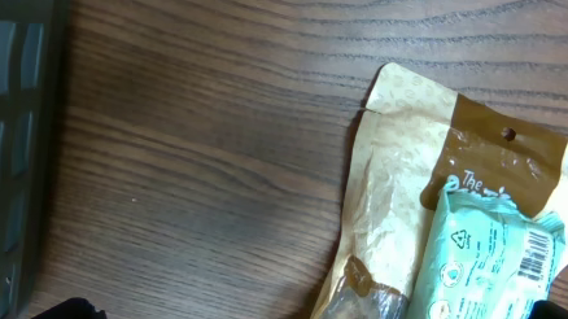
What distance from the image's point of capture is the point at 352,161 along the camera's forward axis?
221 millimetres

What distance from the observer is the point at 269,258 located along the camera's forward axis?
9.75 inches

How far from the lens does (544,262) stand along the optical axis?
208 mm

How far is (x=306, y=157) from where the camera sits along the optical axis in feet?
0.764

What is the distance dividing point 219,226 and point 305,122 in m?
0.077

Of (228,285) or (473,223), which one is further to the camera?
(228,285)

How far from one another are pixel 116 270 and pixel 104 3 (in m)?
0.149

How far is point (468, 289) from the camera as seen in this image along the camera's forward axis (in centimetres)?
19.8

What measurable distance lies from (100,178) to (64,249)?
0.051 m

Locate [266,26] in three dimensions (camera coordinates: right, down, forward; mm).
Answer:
(-9, -68, 218)

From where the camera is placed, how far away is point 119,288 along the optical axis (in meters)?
0.254

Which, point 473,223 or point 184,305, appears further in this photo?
point 184,305

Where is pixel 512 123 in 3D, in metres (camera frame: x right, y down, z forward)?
(0.124, -0.019, 0.223)

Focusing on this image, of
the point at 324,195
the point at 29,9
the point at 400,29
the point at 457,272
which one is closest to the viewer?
the point at 29,9

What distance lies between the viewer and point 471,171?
215mm

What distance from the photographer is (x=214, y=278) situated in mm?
251

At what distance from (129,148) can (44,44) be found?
7.0 centimetres

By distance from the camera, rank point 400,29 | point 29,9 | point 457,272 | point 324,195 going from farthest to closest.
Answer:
point 324,195, point 400,29, point 457,272, point 29,9

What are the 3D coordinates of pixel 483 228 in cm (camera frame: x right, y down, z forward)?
(9.7, 3.4, 20.0)

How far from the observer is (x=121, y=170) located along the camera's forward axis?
0.776 ft

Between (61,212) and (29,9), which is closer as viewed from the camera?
(29,9)

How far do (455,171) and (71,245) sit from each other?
219 mm

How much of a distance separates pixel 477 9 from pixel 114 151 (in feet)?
0.676
